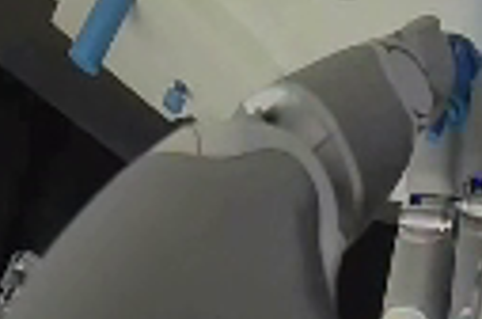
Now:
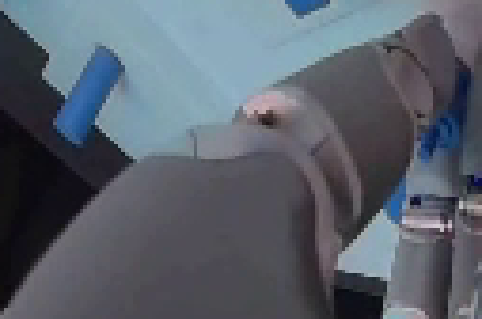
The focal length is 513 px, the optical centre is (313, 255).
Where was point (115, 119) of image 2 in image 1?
[125, 55]
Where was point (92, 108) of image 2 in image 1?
[104, 41]
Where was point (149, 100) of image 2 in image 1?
[159, 29]
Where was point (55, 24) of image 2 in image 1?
out of view
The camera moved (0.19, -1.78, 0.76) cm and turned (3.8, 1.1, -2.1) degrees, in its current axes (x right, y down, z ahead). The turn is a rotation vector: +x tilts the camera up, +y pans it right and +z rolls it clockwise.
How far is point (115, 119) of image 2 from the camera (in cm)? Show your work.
Same point in image 1: (125, 55)
Lens distortion: too large to triangulate
Depth by eye ≈ 30.1 cm
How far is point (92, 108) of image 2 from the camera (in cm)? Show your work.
Same point in image 1: (104, 41)
Lens distortion: too large to triangulate
Depth by eye ≈ 22.6 cm
